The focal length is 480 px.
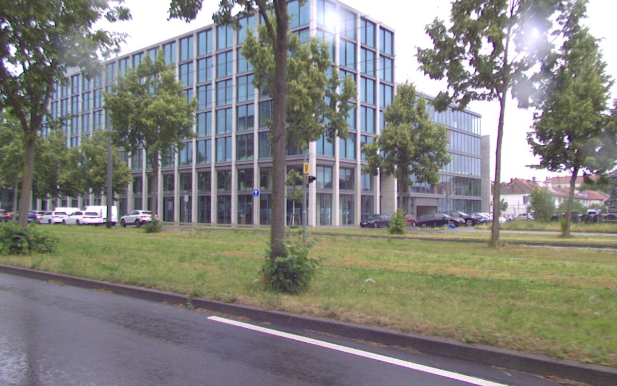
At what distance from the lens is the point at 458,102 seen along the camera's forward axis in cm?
1743

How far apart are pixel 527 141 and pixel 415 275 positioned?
18527 millimetres

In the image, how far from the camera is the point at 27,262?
13504 millimetres

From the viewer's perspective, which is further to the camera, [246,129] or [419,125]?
[246,129]

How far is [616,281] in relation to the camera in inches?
392

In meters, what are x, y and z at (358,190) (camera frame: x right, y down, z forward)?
(5.79, -0.28, 56.63)

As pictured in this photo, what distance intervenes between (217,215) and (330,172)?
17.5 m

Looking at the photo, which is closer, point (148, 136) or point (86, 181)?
point (148, 136)

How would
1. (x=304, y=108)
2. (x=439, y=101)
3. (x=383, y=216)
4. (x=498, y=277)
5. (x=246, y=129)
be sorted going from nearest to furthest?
(x=498, y=277) < (x=439, y=101) < (x=304, y=108) < (x=246, y=129) < (x=383, y=216)

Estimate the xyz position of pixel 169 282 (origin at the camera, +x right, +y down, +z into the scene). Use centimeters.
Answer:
(-270, 169, 946)

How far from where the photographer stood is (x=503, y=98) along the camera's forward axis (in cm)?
1646

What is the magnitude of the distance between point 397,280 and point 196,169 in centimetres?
5576

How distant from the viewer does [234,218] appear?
5819cm

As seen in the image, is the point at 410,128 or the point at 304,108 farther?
the point at 410,128

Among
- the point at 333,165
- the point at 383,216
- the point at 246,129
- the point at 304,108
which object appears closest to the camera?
the point at 304,108

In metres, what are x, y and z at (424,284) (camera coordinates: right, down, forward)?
(2.35, 1.80, 9.74)

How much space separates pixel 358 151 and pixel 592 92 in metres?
34.3

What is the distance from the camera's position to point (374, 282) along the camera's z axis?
10051 millimetres

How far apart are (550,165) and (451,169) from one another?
6596 mm

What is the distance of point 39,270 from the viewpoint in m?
11.9

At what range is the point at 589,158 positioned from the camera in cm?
2385

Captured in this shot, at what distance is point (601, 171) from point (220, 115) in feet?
150

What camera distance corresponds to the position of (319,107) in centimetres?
2064
